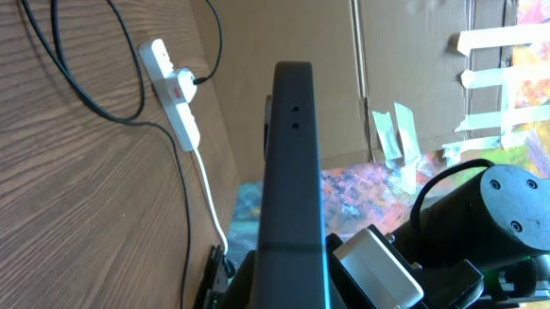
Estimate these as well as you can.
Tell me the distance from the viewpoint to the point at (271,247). 67 millimeters
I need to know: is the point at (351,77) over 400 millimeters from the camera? Yes
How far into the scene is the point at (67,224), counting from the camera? 285 millimeters
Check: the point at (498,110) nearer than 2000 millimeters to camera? Yes
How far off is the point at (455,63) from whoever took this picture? 899 millimeters
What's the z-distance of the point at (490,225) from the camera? 182 millimeters
